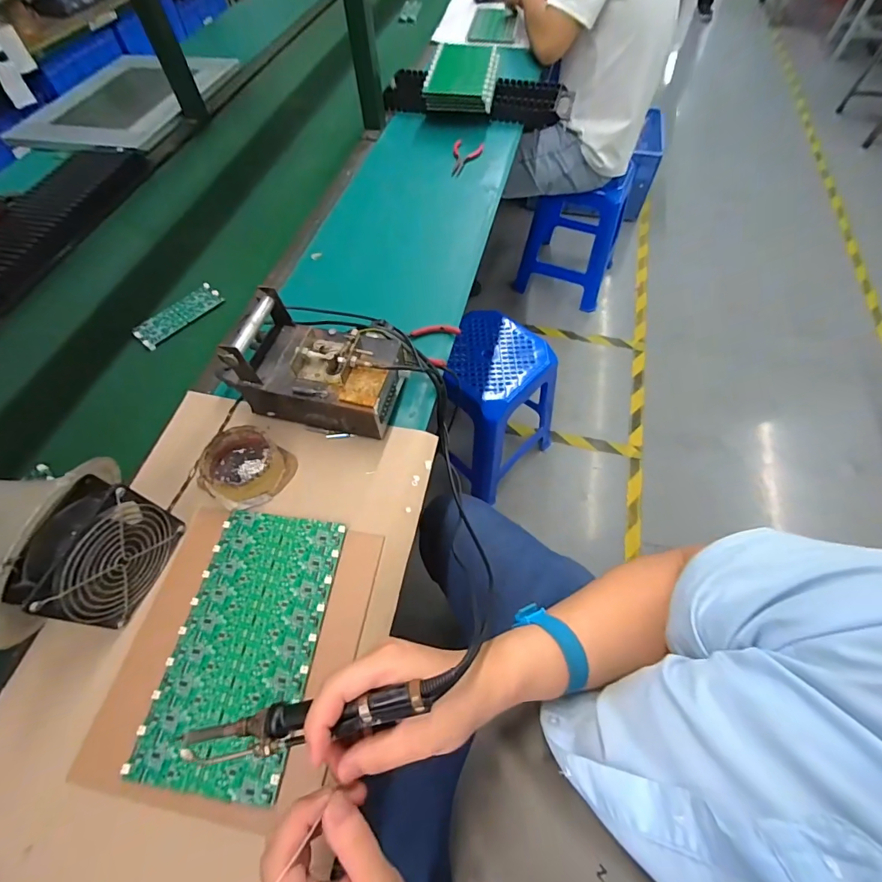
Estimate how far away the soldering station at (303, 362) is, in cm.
53.7
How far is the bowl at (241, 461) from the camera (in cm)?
51.0
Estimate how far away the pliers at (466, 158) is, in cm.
88.0
